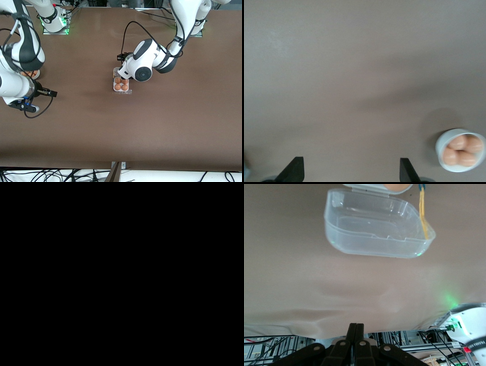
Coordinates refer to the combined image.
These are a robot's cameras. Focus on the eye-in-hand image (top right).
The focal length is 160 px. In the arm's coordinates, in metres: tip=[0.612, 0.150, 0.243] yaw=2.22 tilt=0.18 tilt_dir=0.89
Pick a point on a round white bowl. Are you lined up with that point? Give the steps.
Round white bowl: pixel (461, 150)
Where the gripper would land: (354, 97)
Error right in the image ≈ 0.279 m
Error up in the image ≈ -0.144 m
Image right, in the arm's axes = (cos(yaw), sin(yaw)) = (cos(2.22), sin(2.22)) = (-0.605, 0.797)
Image up, in the arm's axes = (-sin(yaw), cos(yaw)) = (-0.797, -0.605)
Move = error right * image right + error up * image up = 0.279 * (-0.605, 0.797) + (-0.144) * (-0.797, -0.605) = (-0.054, 0.309) m
New position = tip + move = (0.612, 0.150) + (-0.054, 0.309) = (0.558, 0.459) m
Distance to move = sqrt((-0.054)^2 + 0.309^2) = 0.314 m
Lined up (within 0.02 m)? 0.314 >= 0.02, so no
